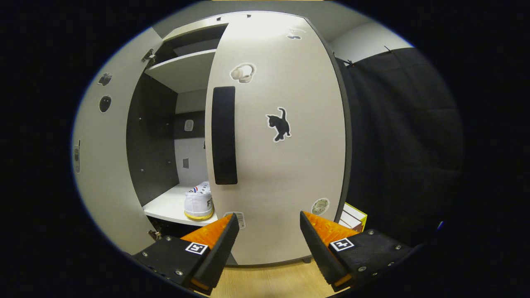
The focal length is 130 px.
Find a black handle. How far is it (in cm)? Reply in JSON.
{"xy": [223, 134], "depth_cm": 14.9}
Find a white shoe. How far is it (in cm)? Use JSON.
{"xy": [198, 203], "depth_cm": 22.3}
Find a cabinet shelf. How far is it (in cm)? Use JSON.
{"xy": [165, 207], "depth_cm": 25.9}
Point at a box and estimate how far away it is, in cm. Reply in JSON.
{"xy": [352, 215], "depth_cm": 28.9}
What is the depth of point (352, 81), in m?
0.668
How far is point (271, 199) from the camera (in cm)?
20.6
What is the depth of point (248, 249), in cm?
21.3
